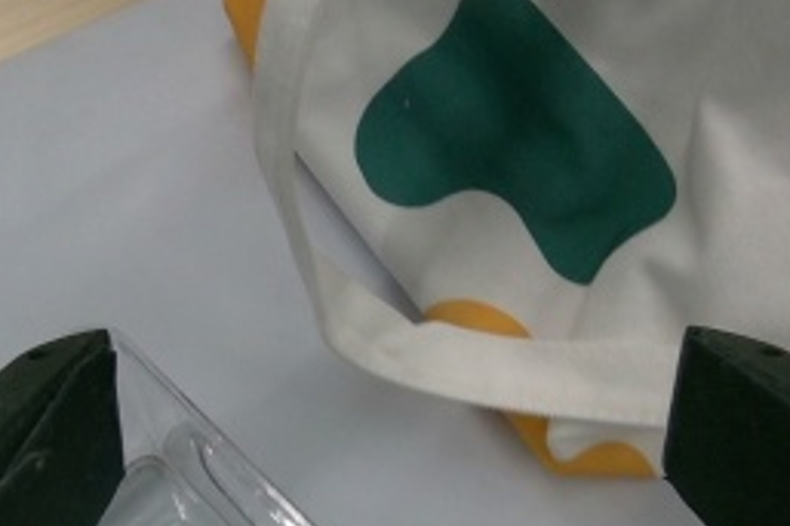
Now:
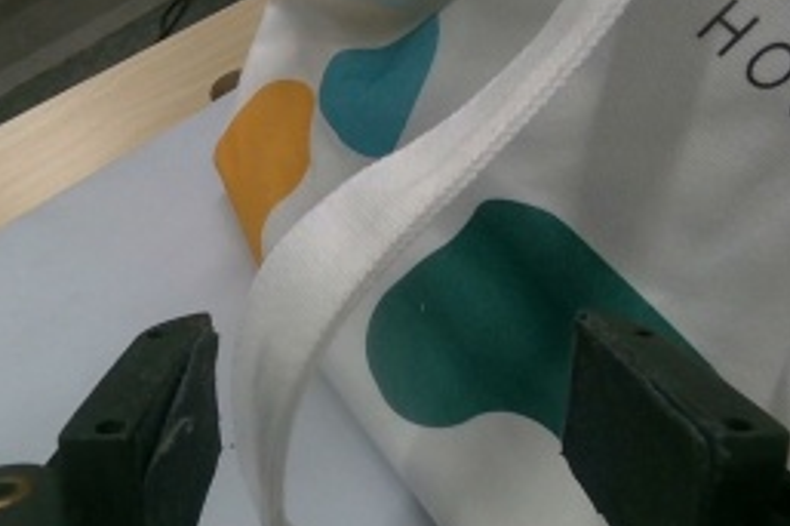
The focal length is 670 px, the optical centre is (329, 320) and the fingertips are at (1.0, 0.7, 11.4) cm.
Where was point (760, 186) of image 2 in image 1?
out of view
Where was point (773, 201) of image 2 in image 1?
out of view
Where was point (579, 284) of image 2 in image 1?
[539, 61]
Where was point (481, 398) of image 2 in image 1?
[452, 179]
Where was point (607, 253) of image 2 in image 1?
[564, 28]
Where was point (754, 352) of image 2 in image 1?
[676, 108]
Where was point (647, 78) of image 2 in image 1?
out of view
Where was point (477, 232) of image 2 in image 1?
[458, 25]
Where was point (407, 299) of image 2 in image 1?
[393, 98]
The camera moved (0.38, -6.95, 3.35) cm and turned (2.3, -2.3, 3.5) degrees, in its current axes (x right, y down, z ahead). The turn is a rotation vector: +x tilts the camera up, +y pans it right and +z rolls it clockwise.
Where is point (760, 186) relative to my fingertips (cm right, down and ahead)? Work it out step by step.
Match in image 1: out of view, so can't triangulate
Depth ~ 14.5 cm
Right of the camera = (x - centre x) * depth / focal length = (760 - 329) * 14.5 / 670 = 9.3 cm
Down from the camera = (y - centre y) * depth / focal length = (186 - 320) * 14.5 / 670 = -2.9 cm
From the fingertips = (right, down, depth) - fingertips = (9.3, -2.9, 14.5) - (1.0, 0.7, 11.4) = (8.3, -3.6, 3.1) cm
Would closing now pinch that exact spot? no
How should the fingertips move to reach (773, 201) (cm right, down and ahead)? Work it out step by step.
Match in image 1: out of view, so can't triangulate
Depth ~ 14.3 cm
Right of the camera = (x - centre x) * depth / focal length = (773 - 329) * 14.3 / 670 = 9.5 cm
Down from the camera = (y - centre y) * depth / focal length = (201 - 320) * 14.3 / 670 = -2.5 cm
From the fingertips = (right, down, depth) - fingertips = (9.5, -2.5, 14.3) - (1.0, 0.7, 11.4) = (8.5, -3.2, 2.9) cm
Would closing now pinch that exact spot? no
